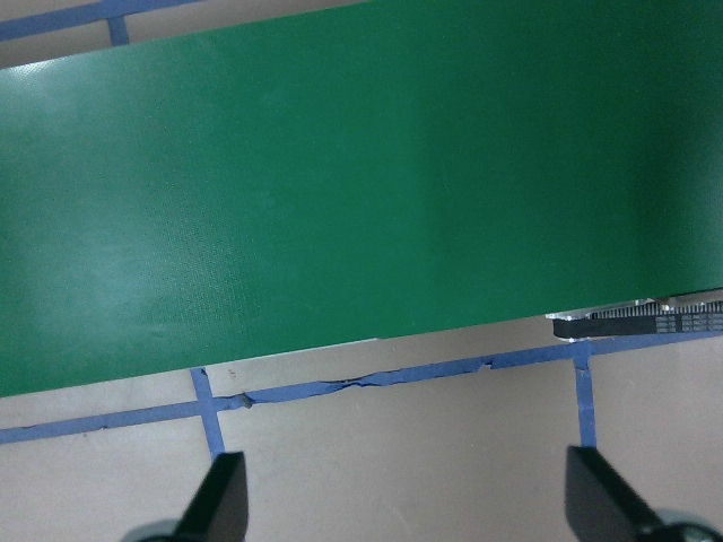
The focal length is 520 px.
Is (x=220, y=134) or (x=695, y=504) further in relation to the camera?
(x=695, y=504)

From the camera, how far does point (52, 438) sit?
1.114 ft

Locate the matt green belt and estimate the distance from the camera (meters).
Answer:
(340,169), 0.235 meters

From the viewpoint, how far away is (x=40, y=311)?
24.7 centimetres

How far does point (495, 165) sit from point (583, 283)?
0.226 ft

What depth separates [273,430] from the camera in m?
0.337

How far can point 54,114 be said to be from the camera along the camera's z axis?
231 millimetres

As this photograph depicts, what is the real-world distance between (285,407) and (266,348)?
3.83 inches

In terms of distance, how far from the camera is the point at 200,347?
25.0 centimetres

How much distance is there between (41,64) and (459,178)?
7.51 inches

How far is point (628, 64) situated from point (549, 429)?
0.220 meters

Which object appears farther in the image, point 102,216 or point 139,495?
point 139,495

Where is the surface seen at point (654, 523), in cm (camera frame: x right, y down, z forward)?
(6.0, 5.3, 10.9)

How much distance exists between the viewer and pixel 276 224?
0.240 m

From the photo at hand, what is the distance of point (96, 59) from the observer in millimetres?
227

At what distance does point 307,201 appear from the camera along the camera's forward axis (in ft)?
0.780

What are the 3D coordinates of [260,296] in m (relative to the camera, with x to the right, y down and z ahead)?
(-0.050, 0.012, 0.245)
